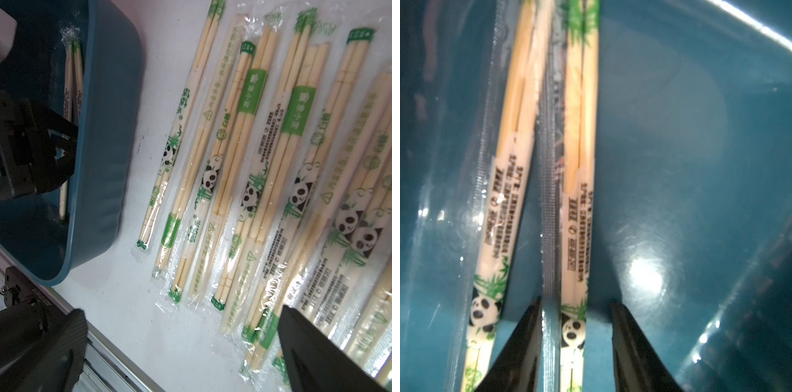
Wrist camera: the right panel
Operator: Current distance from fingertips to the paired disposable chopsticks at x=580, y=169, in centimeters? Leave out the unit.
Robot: 6.2
